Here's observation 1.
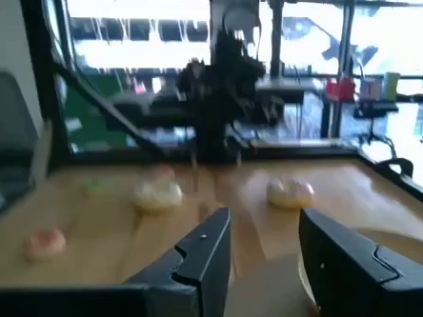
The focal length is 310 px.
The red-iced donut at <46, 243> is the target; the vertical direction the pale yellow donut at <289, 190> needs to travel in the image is down.
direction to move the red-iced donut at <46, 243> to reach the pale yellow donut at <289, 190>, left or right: right
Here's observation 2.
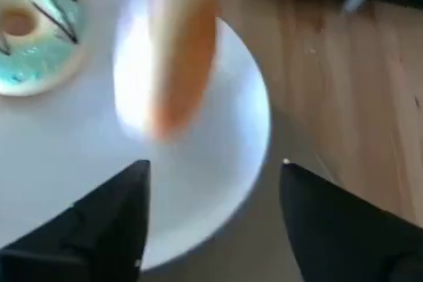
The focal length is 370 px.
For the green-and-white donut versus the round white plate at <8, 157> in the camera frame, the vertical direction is up.
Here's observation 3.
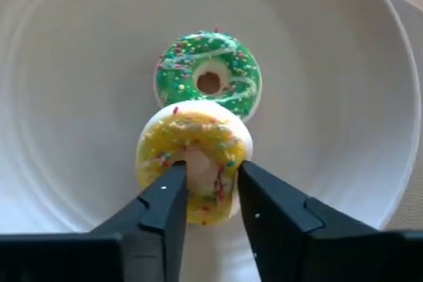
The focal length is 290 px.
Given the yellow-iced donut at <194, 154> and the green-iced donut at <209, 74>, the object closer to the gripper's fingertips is the yellow-iced donut.
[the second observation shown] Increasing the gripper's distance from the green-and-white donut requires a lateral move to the right.
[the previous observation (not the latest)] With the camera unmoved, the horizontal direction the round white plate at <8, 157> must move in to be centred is right.
